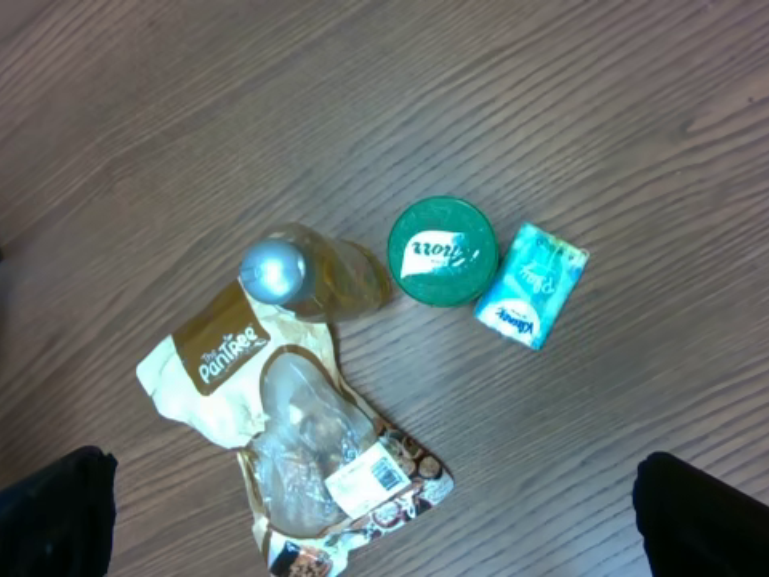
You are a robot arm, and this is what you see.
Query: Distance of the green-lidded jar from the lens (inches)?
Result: 11.8
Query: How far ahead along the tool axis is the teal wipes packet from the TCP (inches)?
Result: 9.6
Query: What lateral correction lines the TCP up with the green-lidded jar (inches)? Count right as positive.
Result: 1.2
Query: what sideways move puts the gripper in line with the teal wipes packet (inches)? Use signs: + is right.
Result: 3.5
